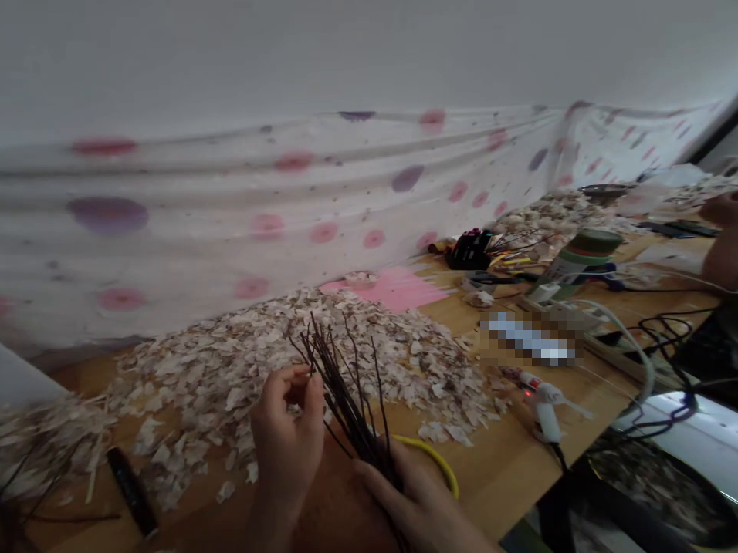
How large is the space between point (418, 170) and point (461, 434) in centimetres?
70.5

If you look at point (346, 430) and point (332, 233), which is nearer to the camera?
point (346, 430)

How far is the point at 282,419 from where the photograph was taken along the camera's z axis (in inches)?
7.95

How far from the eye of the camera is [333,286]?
2.290ft

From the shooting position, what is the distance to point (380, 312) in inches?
23.92

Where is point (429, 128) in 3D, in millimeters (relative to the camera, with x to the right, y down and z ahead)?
(127, -435, 576)

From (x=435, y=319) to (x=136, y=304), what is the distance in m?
0.65

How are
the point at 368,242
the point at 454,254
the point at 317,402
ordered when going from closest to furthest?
the point at 317,402, the point at 368,242, the point at 454,254

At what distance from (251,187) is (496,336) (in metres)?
0.66

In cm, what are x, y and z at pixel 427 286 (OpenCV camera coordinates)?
(16.0, 3.9, 74.2)

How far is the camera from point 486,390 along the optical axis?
0.46 m

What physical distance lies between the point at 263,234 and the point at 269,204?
0.08 m

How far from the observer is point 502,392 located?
464 mm

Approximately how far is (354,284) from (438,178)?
44.5 cm

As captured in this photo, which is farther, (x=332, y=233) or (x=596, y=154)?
(x=596, y=154)

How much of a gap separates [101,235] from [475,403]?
704 millimetres

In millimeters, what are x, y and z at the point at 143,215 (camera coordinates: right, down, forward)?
(-367, -133, 335)

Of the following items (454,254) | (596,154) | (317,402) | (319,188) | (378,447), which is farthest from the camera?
(596,154)

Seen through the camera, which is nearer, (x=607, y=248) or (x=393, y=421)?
(x=393, y=421)

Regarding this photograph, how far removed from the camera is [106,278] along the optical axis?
1.157 feet

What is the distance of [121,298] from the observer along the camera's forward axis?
0.39 m

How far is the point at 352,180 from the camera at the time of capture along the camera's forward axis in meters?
0.54

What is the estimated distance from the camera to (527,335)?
0.58m
